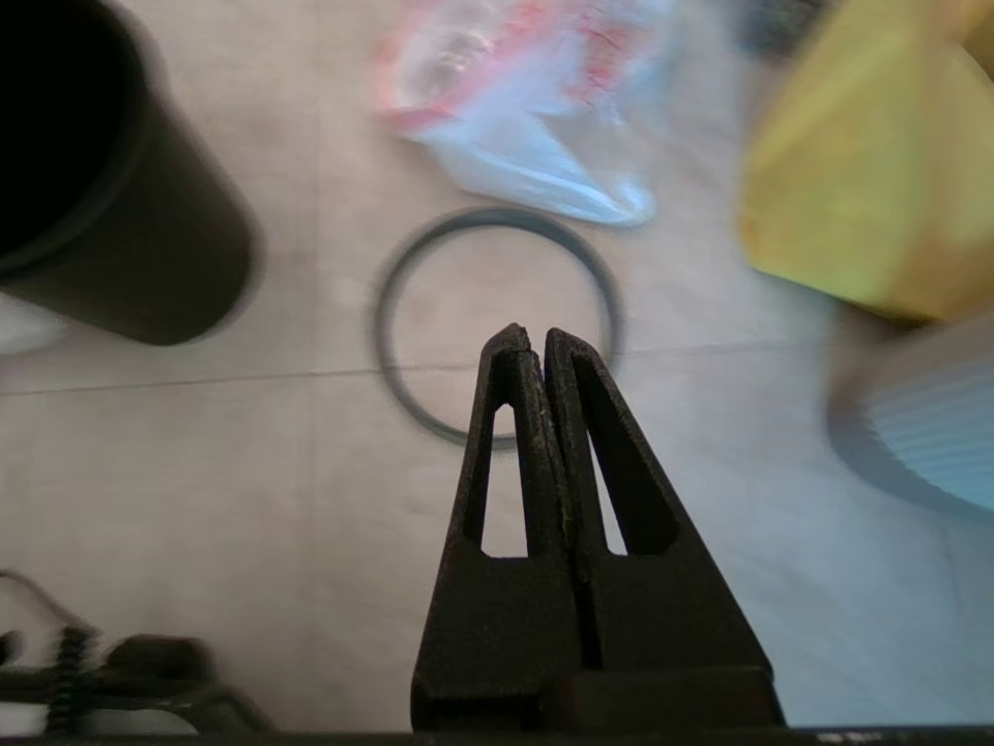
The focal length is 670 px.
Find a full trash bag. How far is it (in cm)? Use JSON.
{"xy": [537, 125], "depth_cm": 61.1}
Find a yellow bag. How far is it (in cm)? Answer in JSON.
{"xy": [889, 197], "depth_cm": 51.9}
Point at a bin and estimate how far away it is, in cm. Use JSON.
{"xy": [166, 248], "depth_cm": 54.3}
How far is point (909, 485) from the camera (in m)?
0.577
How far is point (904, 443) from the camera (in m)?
0.522
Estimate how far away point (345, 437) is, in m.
0.679
